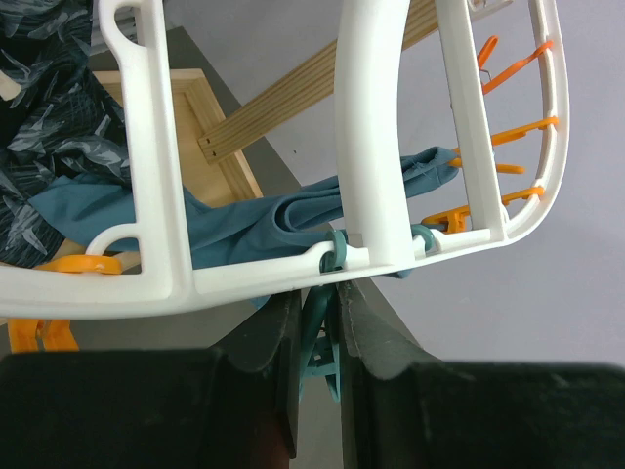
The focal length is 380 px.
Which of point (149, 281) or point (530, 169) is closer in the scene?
point (149, 281)

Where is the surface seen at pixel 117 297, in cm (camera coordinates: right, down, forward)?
(-5.0, 1.6, 9.5)

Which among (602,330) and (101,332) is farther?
(602,330)

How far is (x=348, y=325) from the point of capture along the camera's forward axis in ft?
0.307

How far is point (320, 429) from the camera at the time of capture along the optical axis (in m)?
0.628

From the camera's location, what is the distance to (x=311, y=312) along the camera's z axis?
13.0cm

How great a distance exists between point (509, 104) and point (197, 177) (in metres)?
0.467

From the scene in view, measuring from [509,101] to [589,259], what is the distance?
0.296 m

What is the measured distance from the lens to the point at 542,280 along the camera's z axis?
2.188 ft

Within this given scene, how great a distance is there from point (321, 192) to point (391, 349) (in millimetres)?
259

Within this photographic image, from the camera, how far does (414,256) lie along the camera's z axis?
142 millimetres

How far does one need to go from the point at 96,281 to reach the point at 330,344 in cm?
7.7

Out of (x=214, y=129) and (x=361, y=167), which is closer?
(x=361, y=167)

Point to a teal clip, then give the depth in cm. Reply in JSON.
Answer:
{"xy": [322, 337], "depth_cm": 13.6}

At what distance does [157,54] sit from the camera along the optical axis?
0.104 metres

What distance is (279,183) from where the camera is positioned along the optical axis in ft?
2.403

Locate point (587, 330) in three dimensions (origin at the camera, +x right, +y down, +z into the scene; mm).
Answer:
(492, 174, 688)

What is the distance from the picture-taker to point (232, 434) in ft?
0.163
